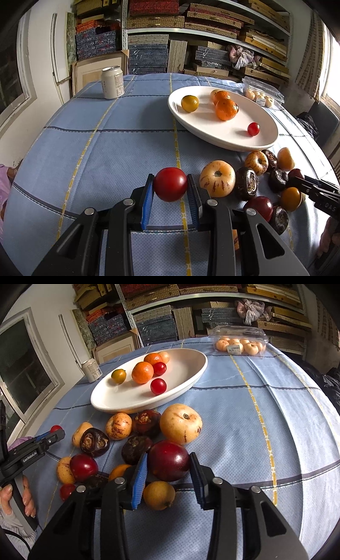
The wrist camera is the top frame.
Guess how far the pale striped fruit located at 218,178 is from the lens. Report lengths in cm. Digits only.
Answer:
13.6
Guess how far the drink can located at 112,85 is from the lens. Report lengths in cm. Digits only.
Answer:
30.3
Guess how far the red tomato located at 170,185 is from the lens. Report lengths in cm. Digits only.
Answer:
10.4
Guess how far the spot at 127,112 is from the lens. Report lengths in cm. Digits only.
Answer:
28.2
Guess how far the spot at 249,215 is from the lens. Report lengths in cm. Digits only.
Answer:
6.1
Guess how far the spot at 245,99 is from the lens. Report lengths in cm. Digits only.
Answer:
31.7
